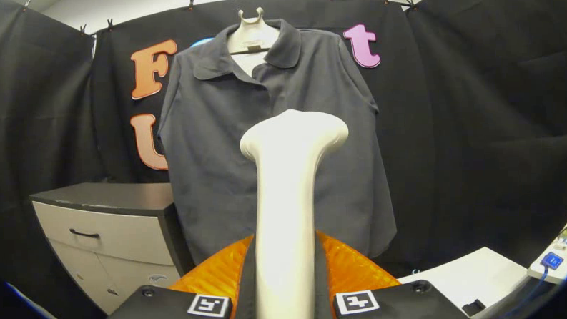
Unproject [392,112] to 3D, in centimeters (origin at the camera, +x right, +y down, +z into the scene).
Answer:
(57.1, -27.1, 111.1)

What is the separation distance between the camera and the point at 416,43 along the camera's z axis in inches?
42.61

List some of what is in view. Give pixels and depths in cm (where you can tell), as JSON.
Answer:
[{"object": "dark grey short-sleeved collared shirt", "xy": [222, 144], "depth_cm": 44.7}, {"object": "small cabinet", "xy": [107, 230], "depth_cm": 42.2}, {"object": "black cloth wall", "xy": [465, 109], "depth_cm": 92.7}, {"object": "white tabletop", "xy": [479, 280]}, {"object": "garment steamer", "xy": [286, 230], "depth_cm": 11.7}, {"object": "power strip", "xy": [558, 255]}]

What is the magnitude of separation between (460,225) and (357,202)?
1.039 meters

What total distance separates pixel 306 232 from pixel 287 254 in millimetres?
19

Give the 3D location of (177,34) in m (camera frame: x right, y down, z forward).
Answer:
(-0.586, -0.765, 1.009)

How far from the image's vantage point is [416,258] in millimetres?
1139

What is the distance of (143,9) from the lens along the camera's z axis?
101.2 centimetres

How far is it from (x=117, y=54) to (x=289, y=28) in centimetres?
118.9

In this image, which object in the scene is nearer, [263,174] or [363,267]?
[363,267]

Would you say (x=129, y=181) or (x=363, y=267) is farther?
(x=129, y=181)

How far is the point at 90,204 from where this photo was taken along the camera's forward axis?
41.9 centimetres

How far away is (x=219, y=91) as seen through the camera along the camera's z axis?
1.467 feet

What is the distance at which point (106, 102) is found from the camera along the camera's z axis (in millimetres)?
1014

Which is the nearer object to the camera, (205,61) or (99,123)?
(205,61)

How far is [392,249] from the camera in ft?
3.735

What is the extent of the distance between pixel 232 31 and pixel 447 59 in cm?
118.4

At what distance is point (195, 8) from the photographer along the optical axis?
0.996 meters
